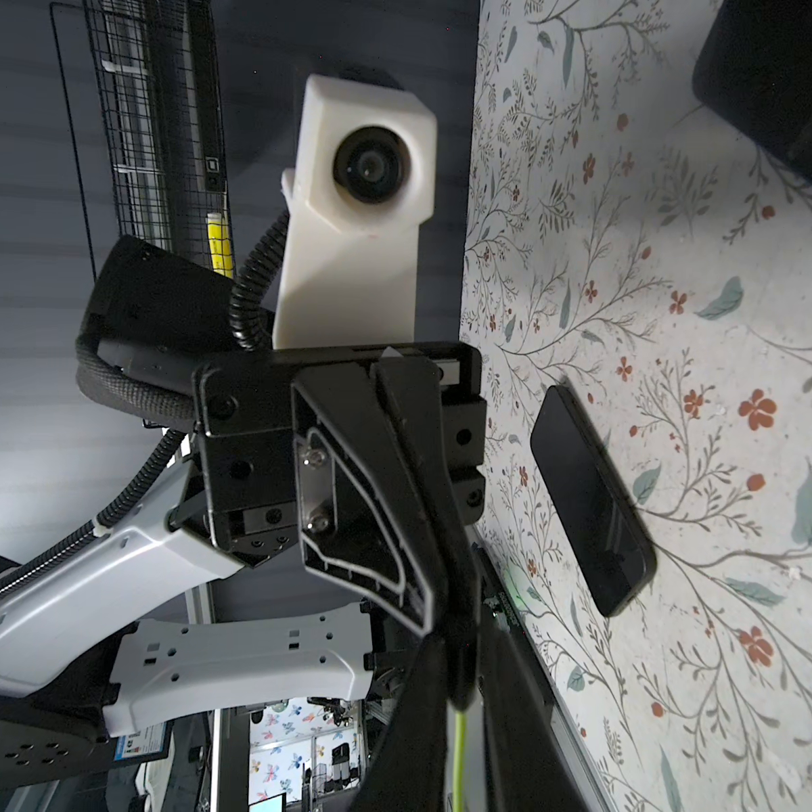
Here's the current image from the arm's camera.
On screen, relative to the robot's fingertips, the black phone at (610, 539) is higher.
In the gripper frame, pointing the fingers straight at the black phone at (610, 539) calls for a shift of 8.6 cm to the right and 11.4 cm down.
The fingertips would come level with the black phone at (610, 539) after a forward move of 15.7 cm.
